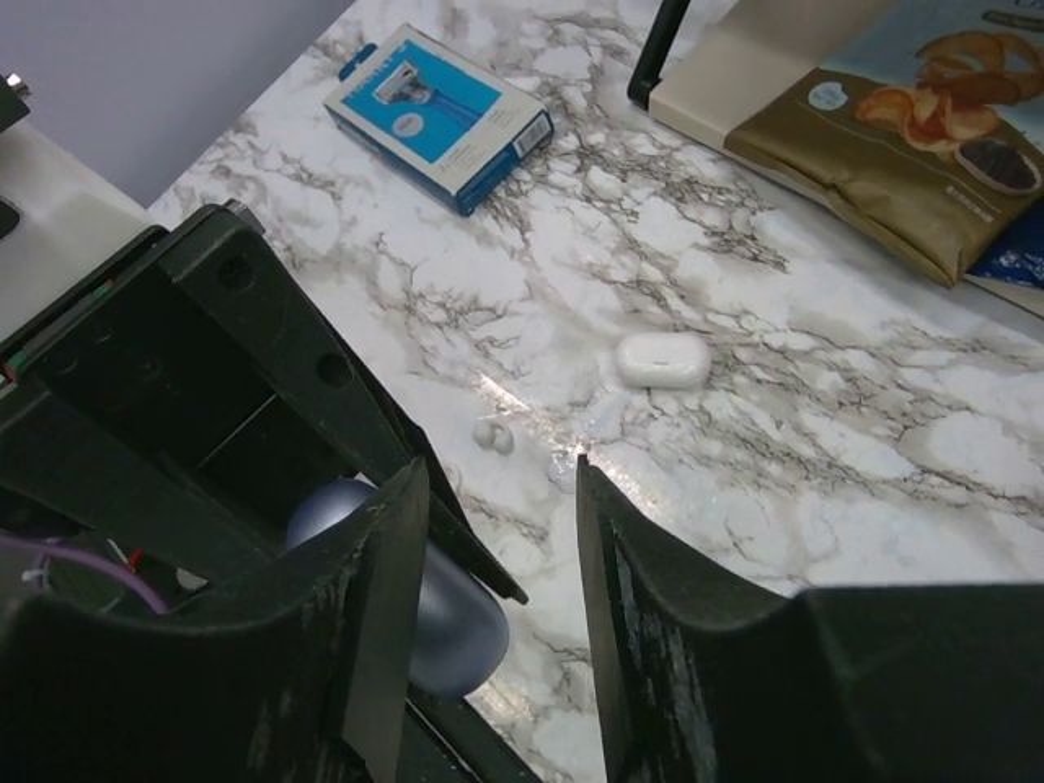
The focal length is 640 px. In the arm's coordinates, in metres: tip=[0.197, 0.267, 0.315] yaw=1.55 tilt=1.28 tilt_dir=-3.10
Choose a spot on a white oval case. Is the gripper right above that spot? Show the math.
White oval case: pixel (663, 361)
Going straight down, the gripper lands at: (621, 598)
Gap right in the image ≈ 0.043 m
Gap up in the image ≈ 0.153 m
Image right, in the arm's axes = (cos(yaw), sin(yaw)) = (cos(1.55), sin(1.55)) = (0.021, 1.000)
Image up, in the arm's axes = (-sin(yaw), cos(yaw)) = (-1.000, 0.021)
Move = gap right × image right + gap up × image up = 0.043 × (0.021, 1.000) + 0.153 × (-1.000, 0.021) = (-0.152, 0.046) m
Target = tip + move = (0.197, 0.267) + (-0.152, 0.046) = (0.045, 0.313) m
Distance to move = √((-0.152)² + 0.046²) = 0.159 m
Lined up (within 0.02 m)? 0.159 ≥ 0.02, so no
